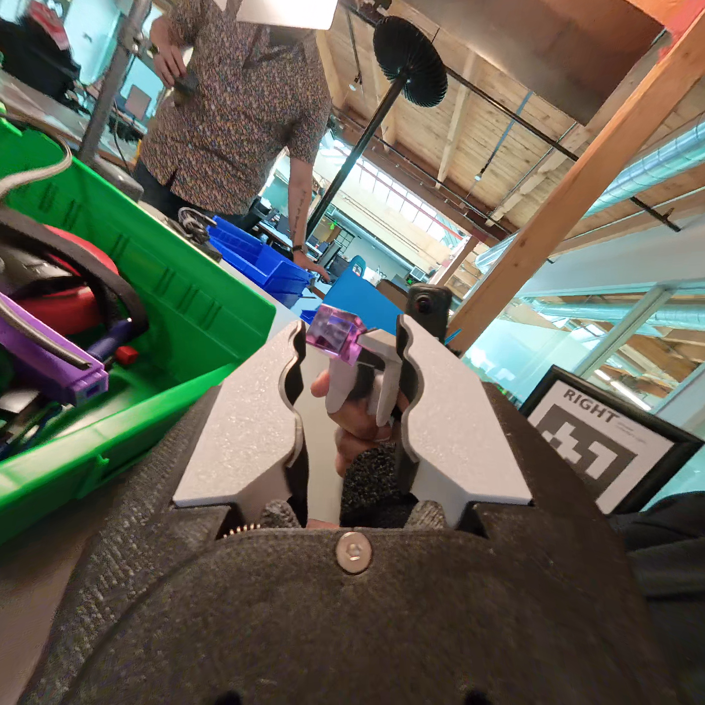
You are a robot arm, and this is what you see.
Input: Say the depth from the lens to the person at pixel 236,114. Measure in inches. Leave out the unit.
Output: 37.3
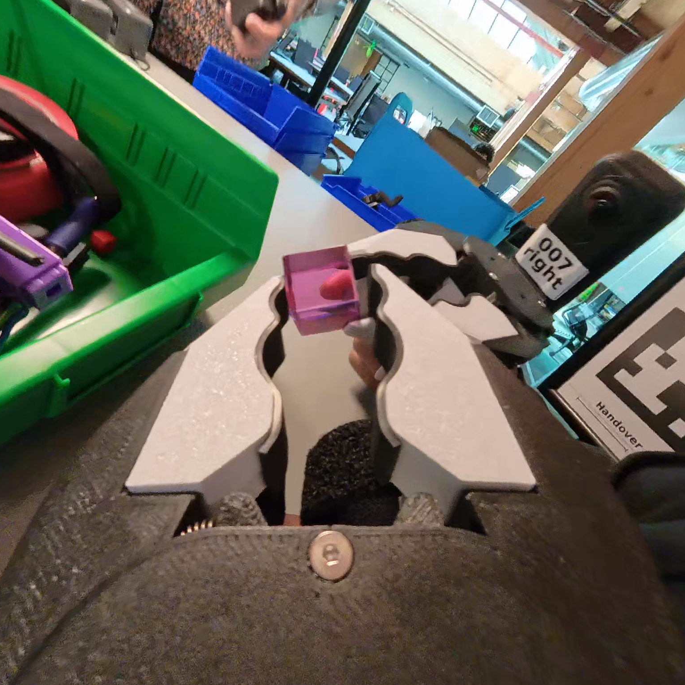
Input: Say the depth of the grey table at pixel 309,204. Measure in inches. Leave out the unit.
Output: 20.0
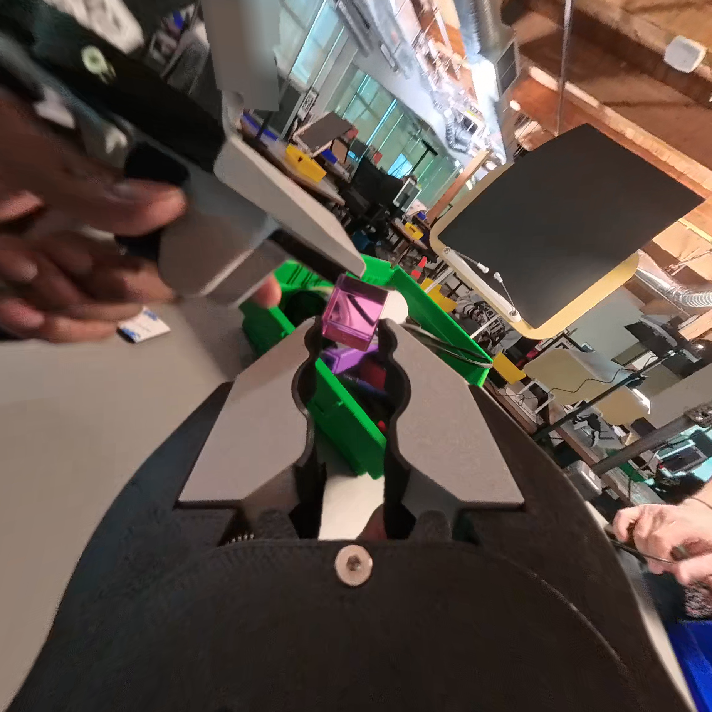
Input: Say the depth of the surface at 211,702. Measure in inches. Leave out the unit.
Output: 1.5
